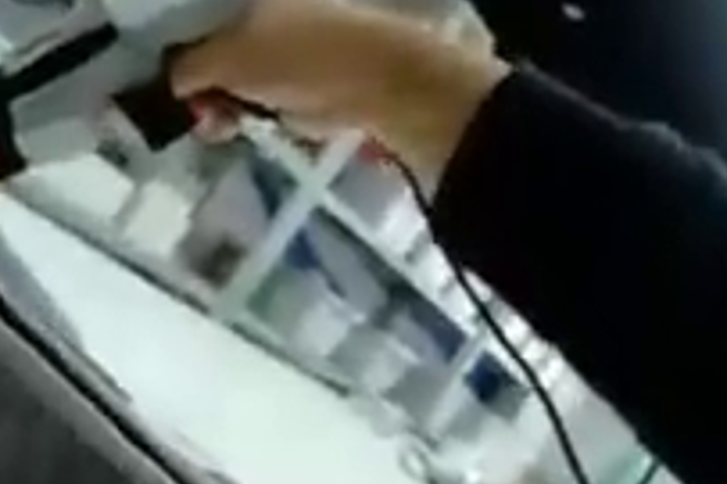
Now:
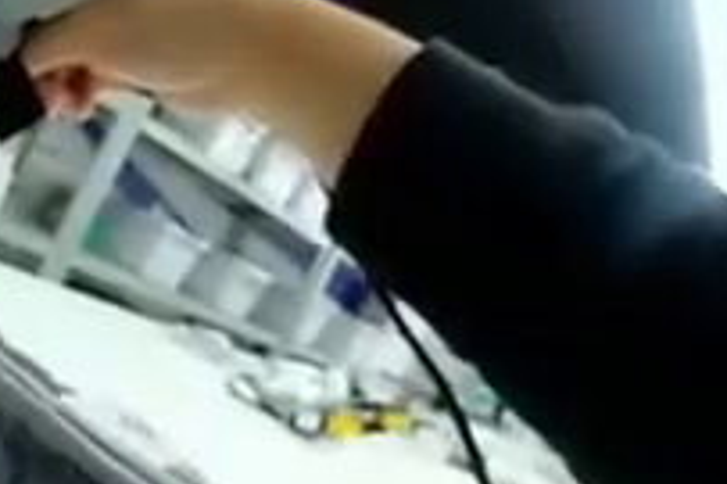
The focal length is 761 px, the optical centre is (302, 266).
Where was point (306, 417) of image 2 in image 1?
out of view
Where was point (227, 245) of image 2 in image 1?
[379, 321]
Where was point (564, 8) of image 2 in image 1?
out of view
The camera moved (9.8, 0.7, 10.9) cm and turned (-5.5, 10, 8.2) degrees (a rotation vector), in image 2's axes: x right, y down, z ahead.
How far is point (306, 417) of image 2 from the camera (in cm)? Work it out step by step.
Same point in image 1: out of view, so can't triangulate
Depth ≈ 106.4 cm
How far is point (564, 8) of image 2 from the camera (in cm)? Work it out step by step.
Same point in image 1: out of view, so can't triangulate
Depth ≈ 354.8 cm
